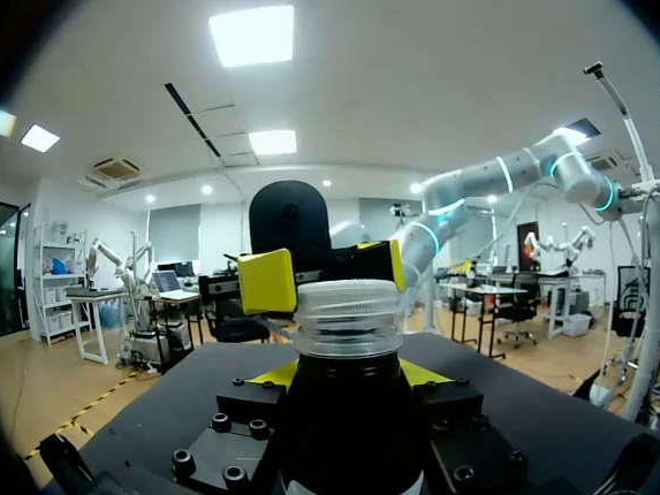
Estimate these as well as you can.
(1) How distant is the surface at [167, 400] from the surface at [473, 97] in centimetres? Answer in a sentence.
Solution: The distance from the surface at [473, 97] to the surface at [167, 400] is 270cm.
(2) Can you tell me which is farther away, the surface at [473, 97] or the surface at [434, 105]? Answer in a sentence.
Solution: Measured from the camera, the farther of the surface at [473, 97] and the surface at [434, 105] is the surface at [434, 105].
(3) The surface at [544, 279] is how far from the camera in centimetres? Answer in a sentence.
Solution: Relative to the camera, the surface at [544, 279] sits at a depth of 338cm.
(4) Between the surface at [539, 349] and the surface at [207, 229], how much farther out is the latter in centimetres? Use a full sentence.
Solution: The depth of the surface at [207, 229] minus the depth of the surface at [539, 349] comes out to 221cm.
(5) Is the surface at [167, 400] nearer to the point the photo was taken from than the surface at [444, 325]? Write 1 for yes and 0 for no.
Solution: 1
